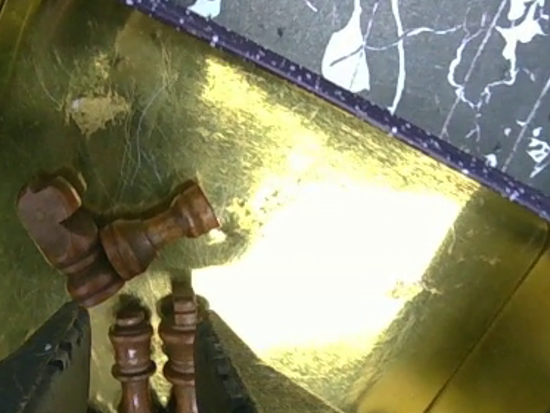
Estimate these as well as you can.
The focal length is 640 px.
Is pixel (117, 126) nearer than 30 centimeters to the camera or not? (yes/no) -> yes
